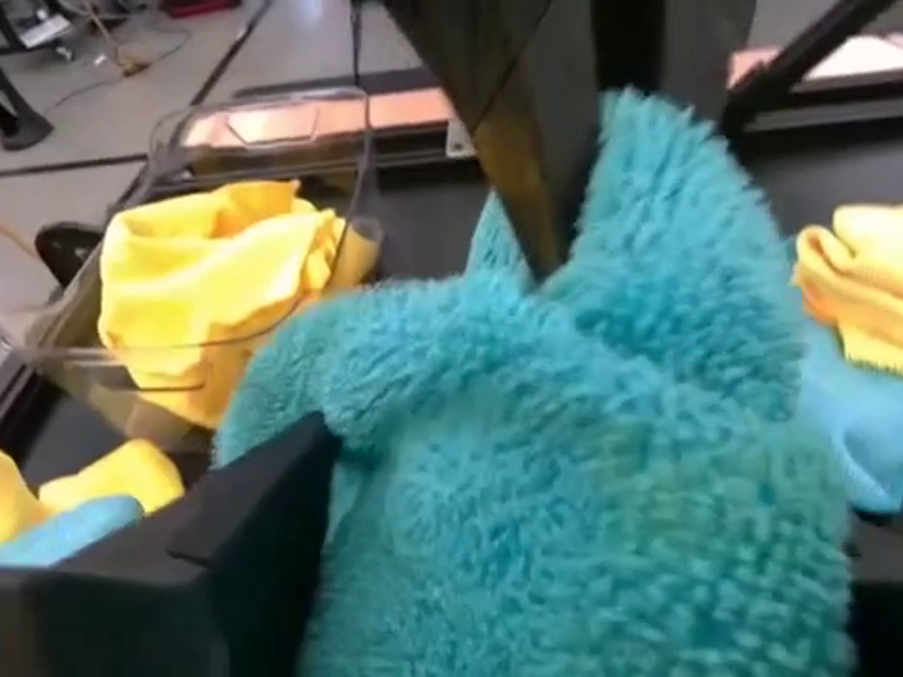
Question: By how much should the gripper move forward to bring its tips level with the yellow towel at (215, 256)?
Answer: 223 mm

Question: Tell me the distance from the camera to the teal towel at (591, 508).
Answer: 67 mm

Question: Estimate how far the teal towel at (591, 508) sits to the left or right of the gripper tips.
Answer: 10 mm right

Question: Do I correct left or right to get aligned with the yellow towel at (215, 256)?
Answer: left

